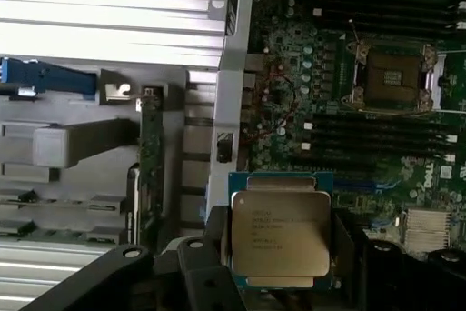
In camera coordinates, the socket has a depth of 376 mm.
For the cpu, the width is 38 mm.
The cpu is at a depth of 135 mm.
